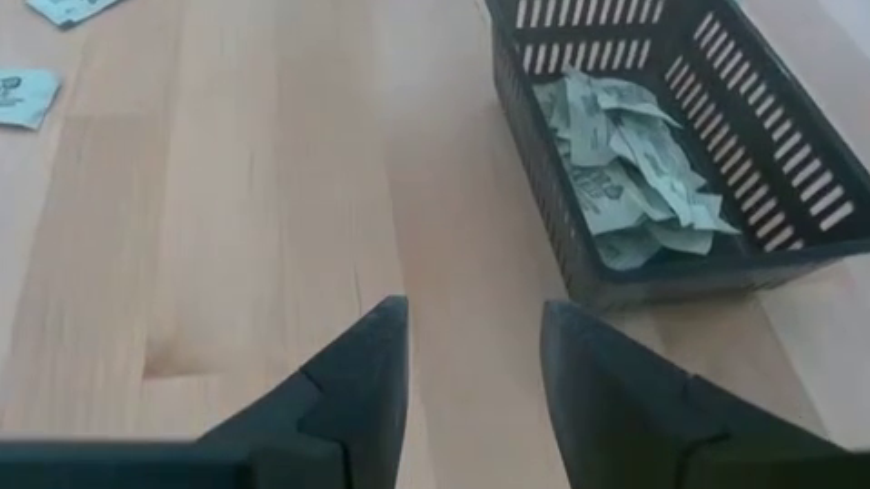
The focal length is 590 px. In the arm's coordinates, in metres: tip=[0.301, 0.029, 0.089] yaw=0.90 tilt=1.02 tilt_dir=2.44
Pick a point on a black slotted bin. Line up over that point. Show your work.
Black slotted bin: at (649, 28)
Going straight down, the gripper lands at: (441, 484)
Offset right in the picture: about 0.102 m
Offset up in the picture: about 0.202 m
Picture right, in the arm's axes = (cos(yaw), sin(yaw)) = (cos(0.90), sin(0.90)) = (0.622, 0.783)
Picture up, in the arm's axes = (-sin(yaw), cos(yaw)) = (-0.783, 0.622)
Move = offset right * picture right + offset up * picture up = 0.102 * (0.622, 0.783) + 0.202 * (-0.783, 0.622) = (-0.095, 0.206) m
Goal = tip + move = (0.301, 0.029) + (-0.095, 0.206) = (0.206, 0.235) m
Length of the move = sqrt((-0.095)^2 + 0.206^2) = 0.227 m
Lined up to begin with (within 0.02 m)? 0.227 >= 0.02, so no
